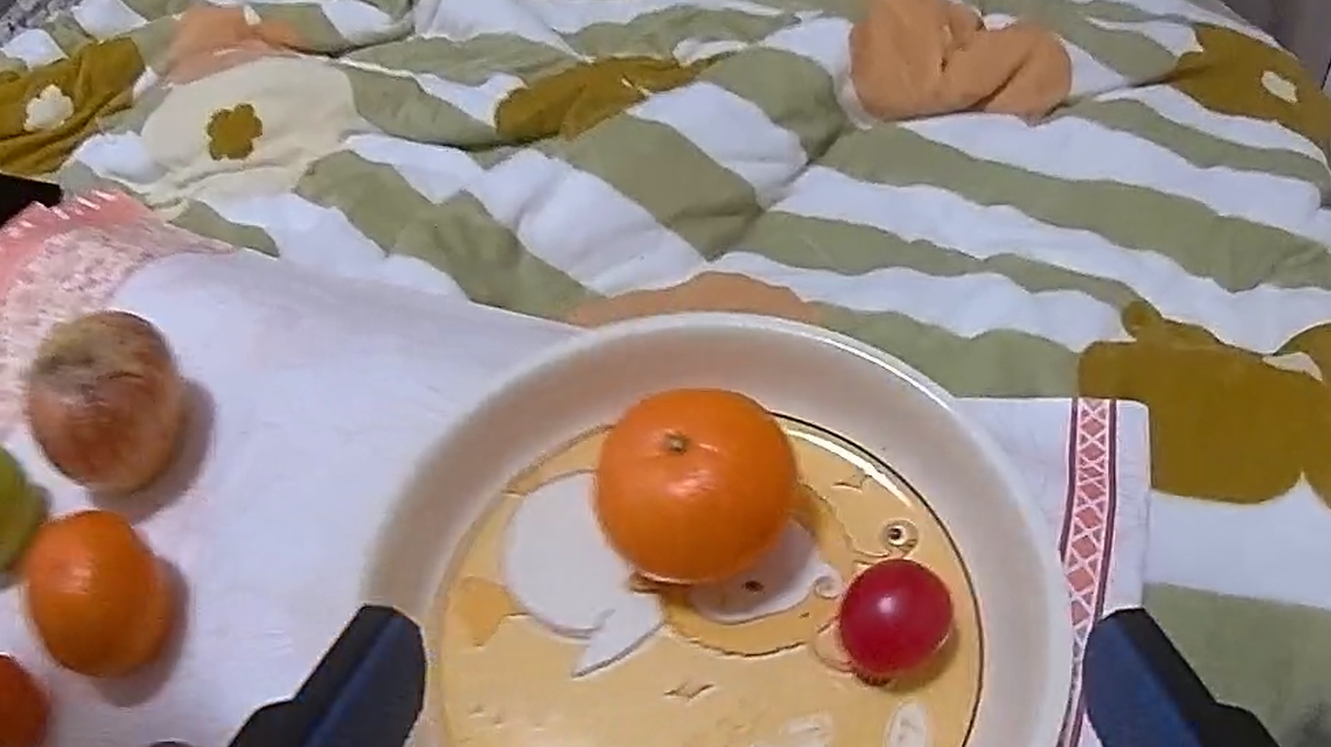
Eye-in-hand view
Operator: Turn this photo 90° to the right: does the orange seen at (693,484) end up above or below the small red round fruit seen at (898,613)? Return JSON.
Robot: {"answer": "above"}
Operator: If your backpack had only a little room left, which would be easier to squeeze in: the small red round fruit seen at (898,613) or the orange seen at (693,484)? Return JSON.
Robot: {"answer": "the small red round fruit"}
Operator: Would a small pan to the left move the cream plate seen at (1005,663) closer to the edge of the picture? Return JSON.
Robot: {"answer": "yes"}
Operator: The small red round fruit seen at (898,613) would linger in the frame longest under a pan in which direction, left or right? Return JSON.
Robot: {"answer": "right"}
